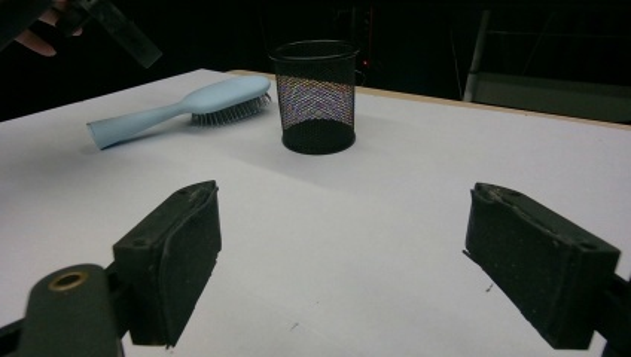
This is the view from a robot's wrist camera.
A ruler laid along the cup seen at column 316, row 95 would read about 12.7 cm.
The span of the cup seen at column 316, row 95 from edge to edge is 7.6 cm.
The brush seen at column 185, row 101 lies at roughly 39.9 cm from the camera.
